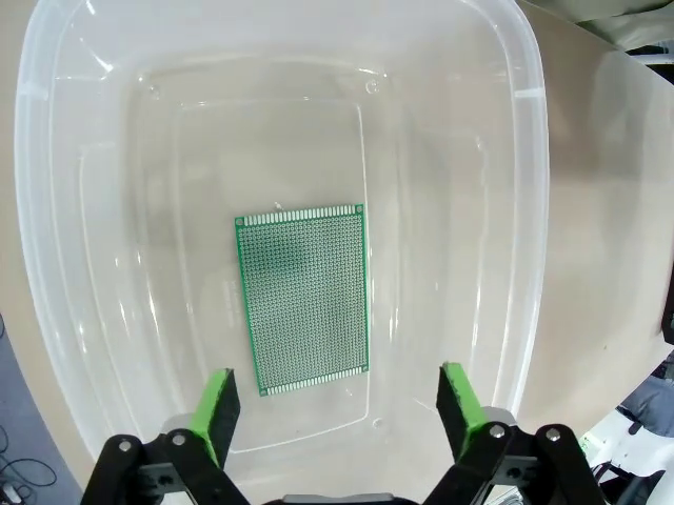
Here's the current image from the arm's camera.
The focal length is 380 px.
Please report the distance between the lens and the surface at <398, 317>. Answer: The depth is 26.7 cm.
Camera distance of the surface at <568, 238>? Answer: I'd say 33.4 cm.
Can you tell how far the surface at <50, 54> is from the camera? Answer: I'd say 8.1 cm.
